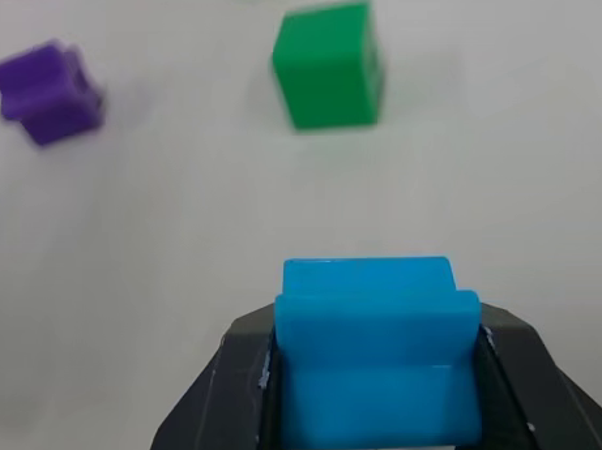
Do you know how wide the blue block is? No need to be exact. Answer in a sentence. It's about 29 mm across.
